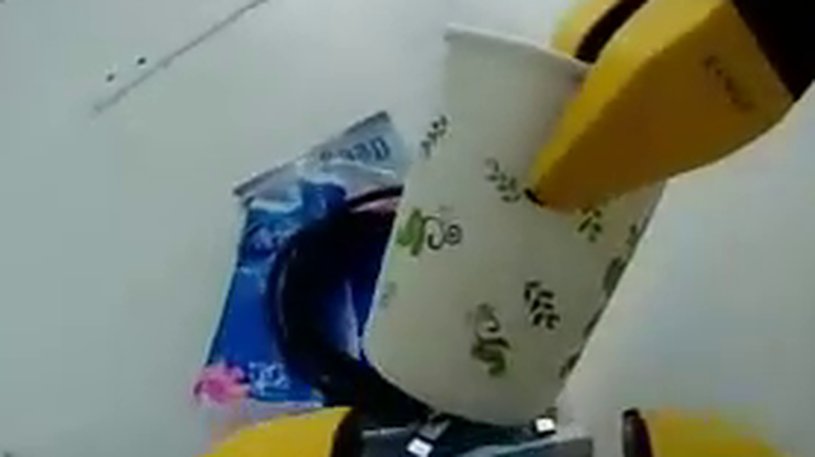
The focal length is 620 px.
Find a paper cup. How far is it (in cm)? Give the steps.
Pixel: (496, 282)
Endpoints: (399, 203), (622, 265)
Apparent span = sqrt((622 - 399)**2 + (265 - 203)**2) = 231 px
Real span ~ 4.9 cm
Distance = focal length * real span / apparent span = 620 * 4.9 / 231 = 13.2 cm
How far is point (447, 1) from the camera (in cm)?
49.7
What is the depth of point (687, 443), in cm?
9.0
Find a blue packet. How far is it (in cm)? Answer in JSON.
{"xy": [244, 376], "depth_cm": 22.6}
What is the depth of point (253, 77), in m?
0.45
